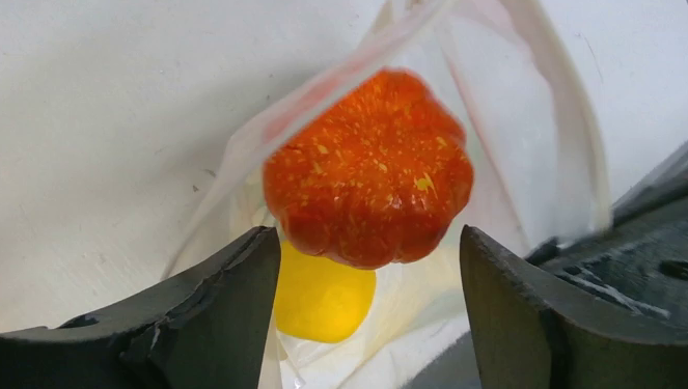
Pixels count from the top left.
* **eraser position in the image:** Not in this picture
